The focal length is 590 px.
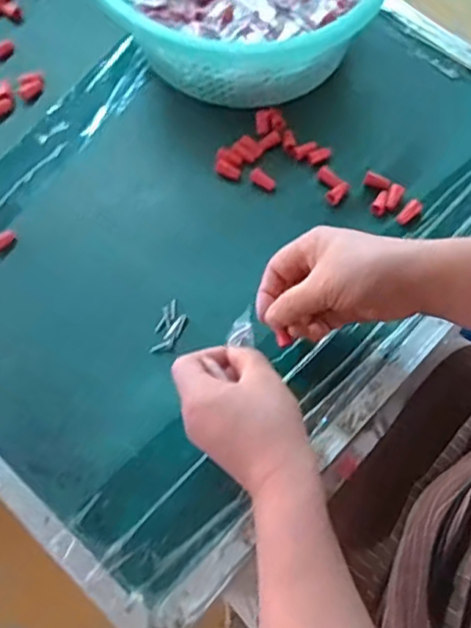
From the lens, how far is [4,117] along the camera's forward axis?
2.090ft

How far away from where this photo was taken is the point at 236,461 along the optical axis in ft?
1.261

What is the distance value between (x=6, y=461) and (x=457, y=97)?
0.535 m

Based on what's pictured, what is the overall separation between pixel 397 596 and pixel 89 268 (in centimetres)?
37.4

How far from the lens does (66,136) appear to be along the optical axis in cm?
61.1

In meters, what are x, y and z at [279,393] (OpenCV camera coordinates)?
(0.030, 0.055, 0.397)

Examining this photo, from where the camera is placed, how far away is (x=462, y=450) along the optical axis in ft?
1.553

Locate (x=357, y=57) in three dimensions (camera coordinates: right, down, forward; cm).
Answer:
(12.5, -25.5, 61.2)

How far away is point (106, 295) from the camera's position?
534mm

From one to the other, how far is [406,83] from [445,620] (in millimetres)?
503

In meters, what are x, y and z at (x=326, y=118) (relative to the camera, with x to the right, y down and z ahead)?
(0.098, -0.201, 0.632)

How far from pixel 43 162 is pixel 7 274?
0.121 m

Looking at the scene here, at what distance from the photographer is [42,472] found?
476mm

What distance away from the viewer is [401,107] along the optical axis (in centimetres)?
60.7

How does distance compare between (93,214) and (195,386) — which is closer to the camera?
(195,386)

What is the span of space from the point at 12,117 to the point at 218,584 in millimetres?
490

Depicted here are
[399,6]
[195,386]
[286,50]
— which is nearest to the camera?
[195,386]

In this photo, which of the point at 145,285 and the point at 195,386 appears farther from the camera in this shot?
the point at 145,285

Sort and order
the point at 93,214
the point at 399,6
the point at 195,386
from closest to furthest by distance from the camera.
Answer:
the point at 195,386
the point at 93,214
the point at 399,6

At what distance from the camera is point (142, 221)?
1.844 ft

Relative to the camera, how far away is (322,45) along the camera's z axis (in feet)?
1.690

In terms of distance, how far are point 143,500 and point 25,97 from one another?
42.2cm

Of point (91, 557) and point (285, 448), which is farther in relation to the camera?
point (91, 557)
